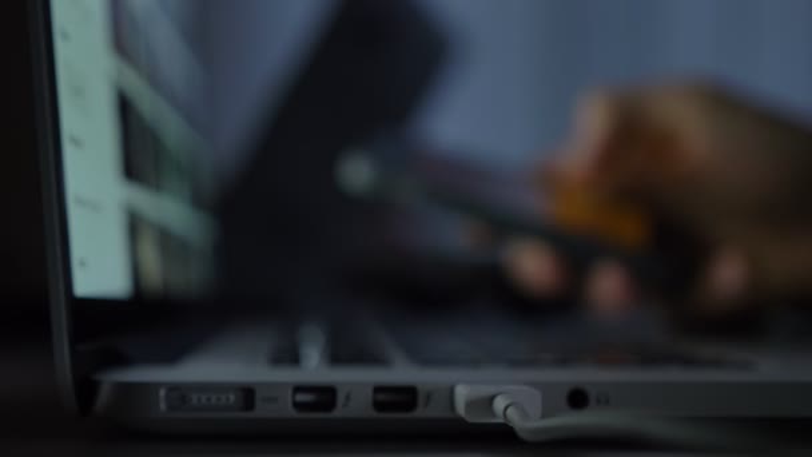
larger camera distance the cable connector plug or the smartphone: the smartphone
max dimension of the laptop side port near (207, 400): 17 mm
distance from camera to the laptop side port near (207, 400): 230 mm
